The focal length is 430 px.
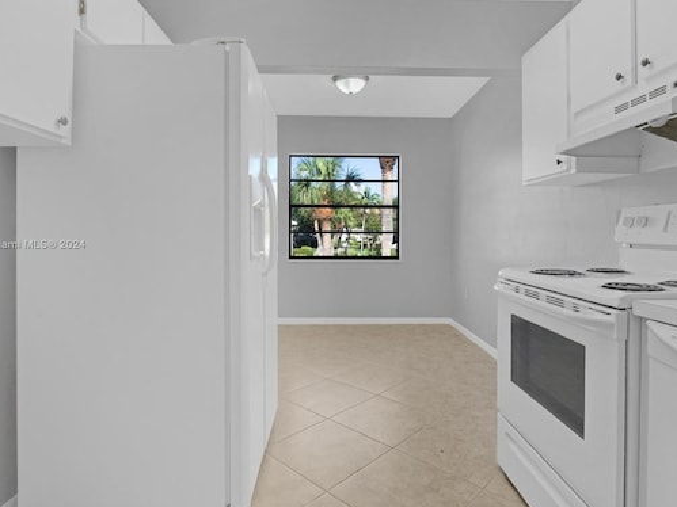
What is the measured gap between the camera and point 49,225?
4.99 ft

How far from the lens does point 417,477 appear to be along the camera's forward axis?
193 cm

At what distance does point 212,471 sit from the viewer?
5.09ft

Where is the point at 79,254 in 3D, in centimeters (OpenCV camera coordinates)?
(-92, 0, 152)

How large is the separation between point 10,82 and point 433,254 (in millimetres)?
4735

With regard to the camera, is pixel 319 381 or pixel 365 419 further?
pixel 319 381

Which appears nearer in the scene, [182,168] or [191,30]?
[182,168]

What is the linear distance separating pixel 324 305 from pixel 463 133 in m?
2.67

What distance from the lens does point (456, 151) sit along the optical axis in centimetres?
514

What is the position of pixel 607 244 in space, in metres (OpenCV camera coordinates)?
(1.42, -0.05, 2.22)

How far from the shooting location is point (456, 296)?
203 inches

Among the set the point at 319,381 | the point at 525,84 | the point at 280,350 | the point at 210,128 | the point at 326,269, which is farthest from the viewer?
the point at 326,269

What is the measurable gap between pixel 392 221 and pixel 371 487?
12.9ft

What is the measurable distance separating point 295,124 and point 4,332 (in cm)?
424

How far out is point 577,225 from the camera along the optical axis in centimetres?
253

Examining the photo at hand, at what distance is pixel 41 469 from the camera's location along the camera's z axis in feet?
5.05

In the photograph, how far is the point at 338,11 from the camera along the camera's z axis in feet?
8.63

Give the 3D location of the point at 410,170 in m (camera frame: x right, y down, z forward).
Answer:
(0.91, -1.06, 5.36)

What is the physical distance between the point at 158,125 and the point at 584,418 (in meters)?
1.71

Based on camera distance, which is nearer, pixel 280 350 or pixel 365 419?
pixel 365 419

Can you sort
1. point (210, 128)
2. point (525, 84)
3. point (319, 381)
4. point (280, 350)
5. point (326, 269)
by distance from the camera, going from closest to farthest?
point (210, 128) → point (525, 84) → point (319, 381) → point (280, 350) → point (326, 269)

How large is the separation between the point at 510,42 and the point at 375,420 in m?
2.50

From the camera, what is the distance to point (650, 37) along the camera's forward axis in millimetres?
1515
